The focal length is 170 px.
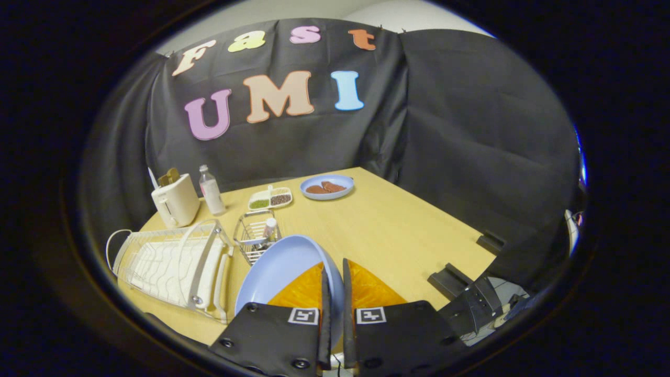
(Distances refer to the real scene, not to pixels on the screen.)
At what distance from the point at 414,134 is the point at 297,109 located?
72.2 centimetres

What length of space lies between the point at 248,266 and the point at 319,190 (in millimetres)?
401

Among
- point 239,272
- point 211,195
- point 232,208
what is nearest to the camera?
point 239,272

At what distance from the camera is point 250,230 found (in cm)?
44.1

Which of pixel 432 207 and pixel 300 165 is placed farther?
pixel 300 165

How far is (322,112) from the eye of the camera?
0.835 m

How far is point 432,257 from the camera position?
313 mm

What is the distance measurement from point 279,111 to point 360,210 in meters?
0.720

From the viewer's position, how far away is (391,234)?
40.4 centimetres

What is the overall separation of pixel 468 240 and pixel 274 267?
448mm

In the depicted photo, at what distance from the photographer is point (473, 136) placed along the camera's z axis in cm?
59.1

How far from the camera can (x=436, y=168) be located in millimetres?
852

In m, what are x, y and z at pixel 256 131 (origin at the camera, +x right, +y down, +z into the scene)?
(-0.425, -0.389, 0.771)

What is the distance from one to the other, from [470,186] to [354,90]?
34.79 inches

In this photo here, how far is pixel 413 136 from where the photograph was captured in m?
0.950

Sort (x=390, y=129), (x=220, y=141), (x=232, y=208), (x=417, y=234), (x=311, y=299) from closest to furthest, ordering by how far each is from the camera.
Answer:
1. (x=311, y=299)
2. (x=417, y=234)
3. (x=232, y=208)
4. (x=220, y=141)
5. (x=390, y=129)

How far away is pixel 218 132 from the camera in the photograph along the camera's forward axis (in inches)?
27.44

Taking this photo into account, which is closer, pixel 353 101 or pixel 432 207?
pixel 432 207

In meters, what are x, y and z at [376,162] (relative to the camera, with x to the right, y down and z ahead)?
(0.239, -0.235, 1.027)

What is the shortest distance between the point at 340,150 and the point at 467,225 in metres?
0.765

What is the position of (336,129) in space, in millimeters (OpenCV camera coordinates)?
(-4, -423, 894)

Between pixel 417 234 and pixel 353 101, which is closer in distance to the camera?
pixel 417 234

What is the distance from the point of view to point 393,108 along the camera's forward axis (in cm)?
91.5
